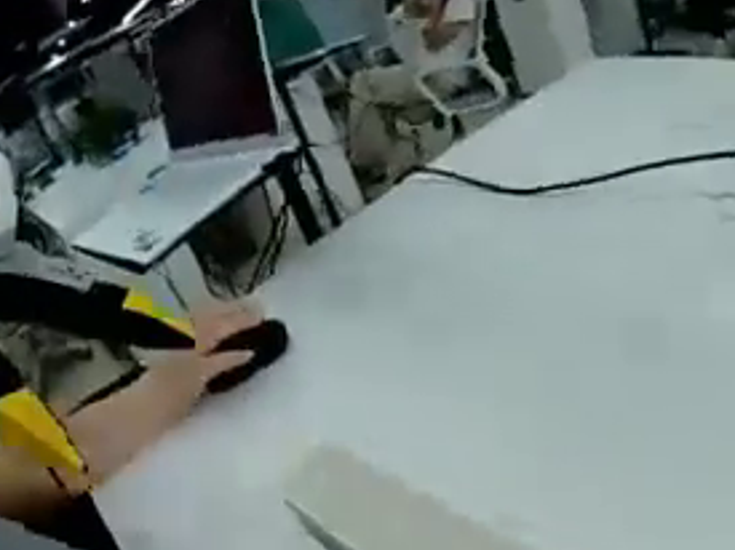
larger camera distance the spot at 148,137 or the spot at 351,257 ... The spot at 148,137
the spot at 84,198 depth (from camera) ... 2.12 m
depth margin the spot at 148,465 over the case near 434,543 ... 0.16 m
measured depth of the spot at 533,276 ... 0.50 m
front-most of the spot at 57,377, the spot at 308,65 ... The spot at 308,65
